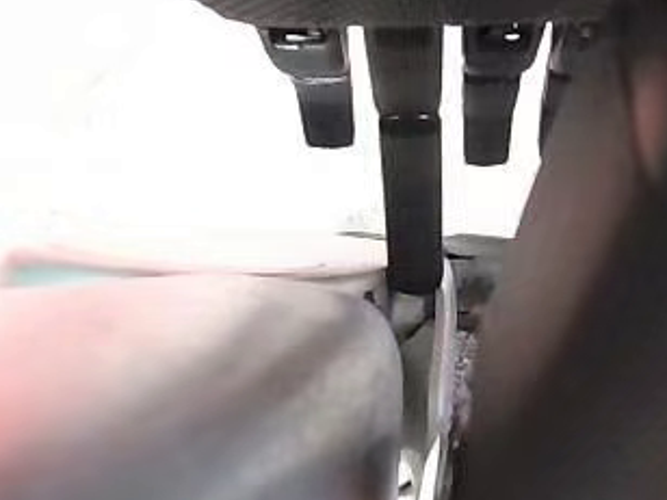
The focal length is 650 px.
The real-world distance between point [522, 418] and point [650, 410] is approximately 18 mm.
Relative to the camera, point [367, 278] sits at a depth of 148 mm.
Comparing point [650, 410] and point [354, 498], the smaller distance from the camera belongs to point [650, 410].
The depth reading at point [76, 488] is 68 mm.
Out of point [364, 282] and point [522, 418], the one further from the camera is point [364, 282].
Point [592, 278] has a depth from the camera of 66 mm.
